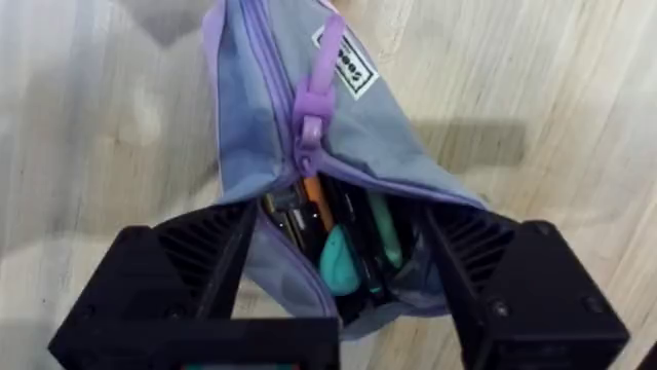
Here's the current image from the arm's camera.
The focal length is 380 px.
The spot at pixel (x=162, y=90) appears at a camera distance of 0.248 m.
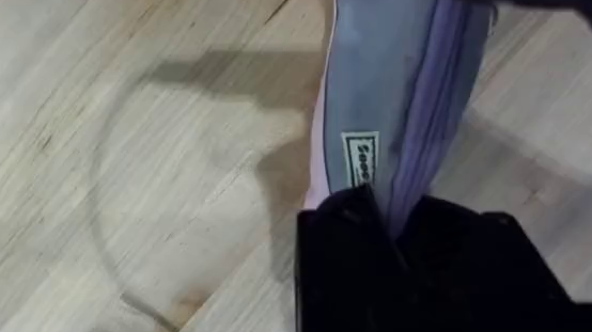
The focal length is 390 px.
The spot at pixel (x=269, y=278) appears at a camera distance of 0.265 m.
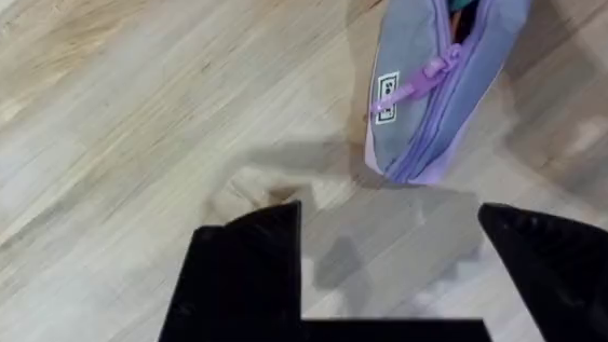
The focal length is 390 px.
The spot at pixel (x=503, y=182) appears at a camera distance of 0.355 m.
